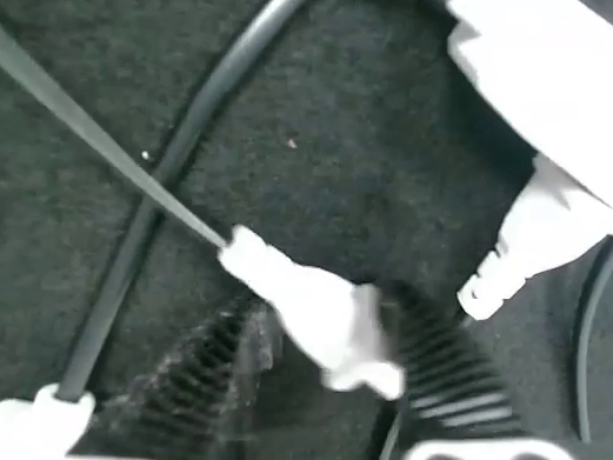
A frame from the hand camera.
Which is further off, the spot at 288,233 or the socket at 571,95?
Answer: spot at 288,233
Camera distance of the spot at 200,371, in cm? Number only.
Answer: 9.7
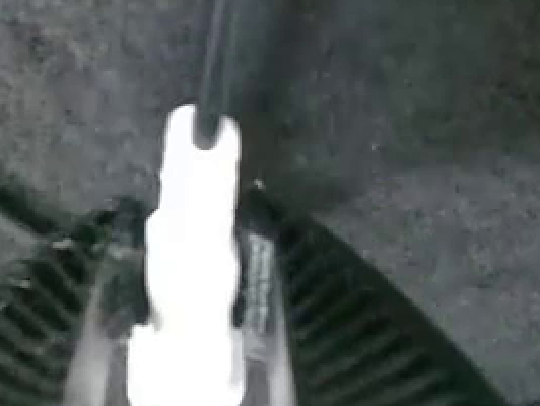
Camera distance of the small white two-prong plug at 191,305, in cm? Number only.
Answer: 12.1
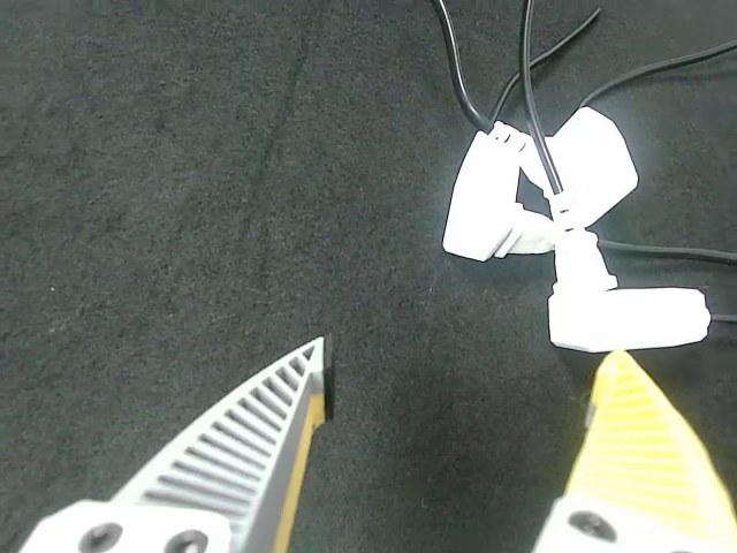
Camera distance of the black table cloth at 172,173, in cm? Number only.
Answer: 23.0
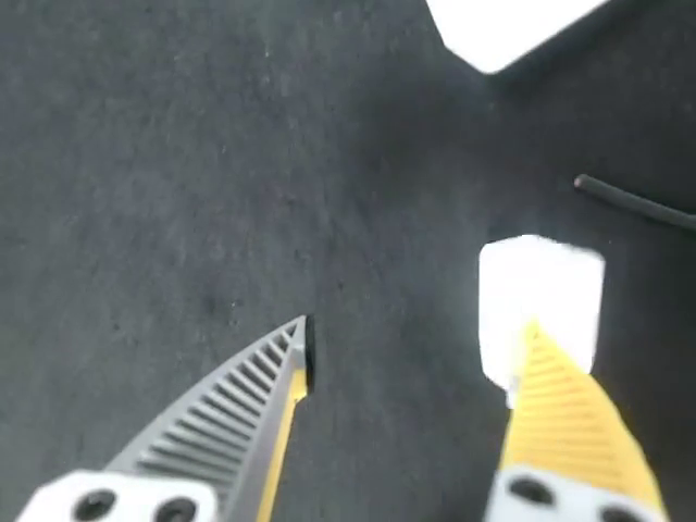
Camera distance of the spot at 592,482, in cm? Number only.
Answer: 7.2
